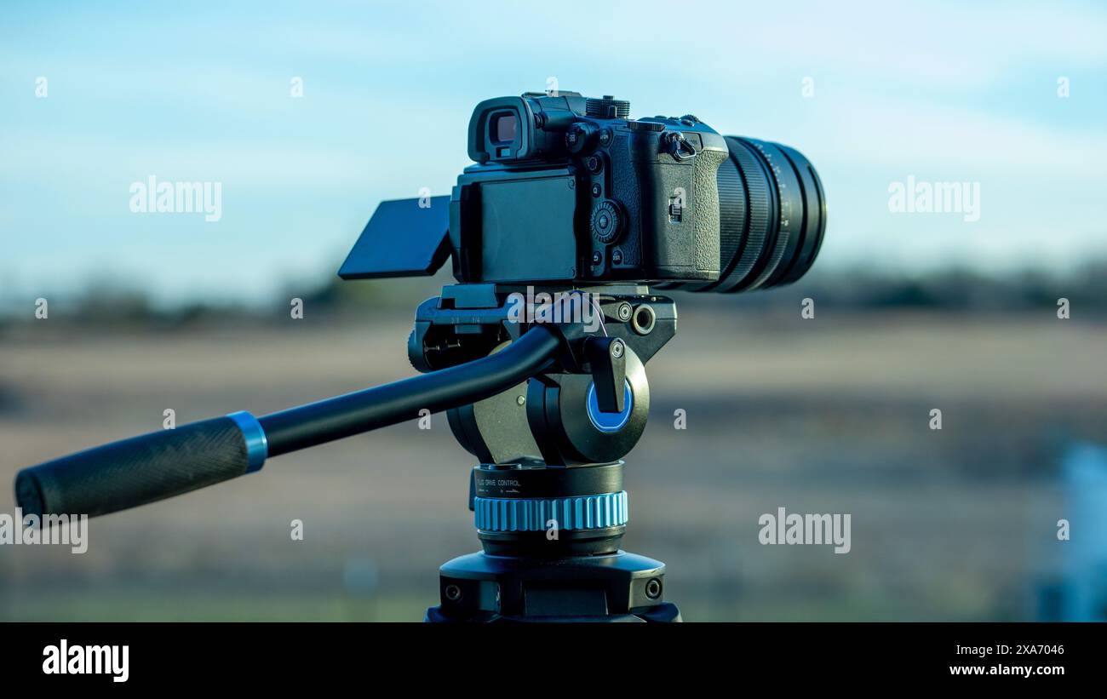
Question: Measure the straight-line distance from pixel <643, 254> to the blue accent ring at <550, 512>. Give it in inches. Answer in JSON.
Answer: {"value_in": 5.1}

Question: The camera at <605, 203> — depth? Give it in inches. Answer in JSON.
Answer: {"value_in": 34.4}

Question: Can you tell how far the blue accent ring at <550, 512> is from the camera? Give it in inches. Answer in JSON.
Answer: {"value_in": 34.6}

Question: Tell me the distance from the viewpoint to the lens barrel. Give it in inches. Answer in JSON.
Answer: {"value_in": 38.5}

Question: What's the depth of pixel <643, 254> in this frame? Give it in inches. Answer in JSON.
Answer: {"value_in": 34.3}

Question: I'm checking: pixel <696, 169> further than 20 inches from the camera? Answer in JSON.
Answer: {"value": true}

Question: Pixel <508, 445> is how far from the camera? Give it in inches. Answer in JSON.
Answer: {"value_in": 35.4}

